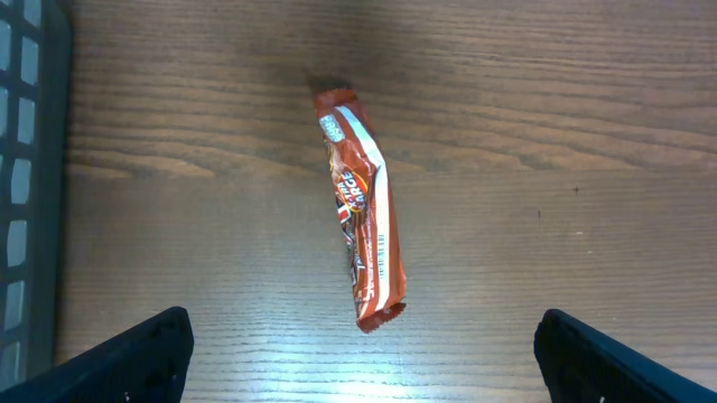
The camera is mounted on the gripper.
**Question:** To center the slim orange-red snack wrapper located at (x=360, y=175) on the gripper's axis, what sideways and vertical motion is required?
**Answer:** 1 millimeter to the left, 25 millimeters down.

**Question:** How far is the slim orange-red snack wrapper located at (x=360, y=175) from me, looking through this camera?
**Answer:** About 259 millimeters.

